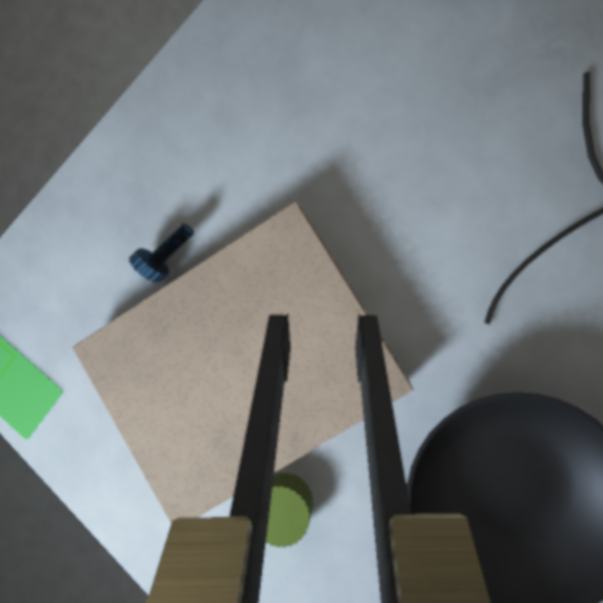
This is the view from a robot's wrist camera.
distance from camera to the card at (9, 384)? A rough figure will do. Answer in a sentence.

The distance from the camera to the card at (9, 384) is 32 centimeters.

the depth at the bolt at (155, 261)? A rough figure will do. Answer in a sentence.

The range from the camera to the bolt at (155, 261) is 27 centimeters.

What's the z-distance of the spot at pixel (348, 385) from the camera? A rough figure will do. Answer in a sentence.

The spot at pixel (348, 385) lies at roughly 24 centimeters from the camera.

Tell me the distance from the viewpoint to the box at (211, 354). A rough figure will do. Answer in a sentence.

Looking through the camera, the box at (211, 354) is about 25 centimeters away.

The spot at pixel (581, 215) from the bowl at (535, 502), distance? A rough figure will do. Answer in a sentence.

The segment joining the spot at pixel (581, 215) and the bowl at (535, 502) has a length of 21 centimeters.

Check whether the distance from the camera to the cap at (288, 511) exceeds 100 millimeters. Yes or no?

Yes

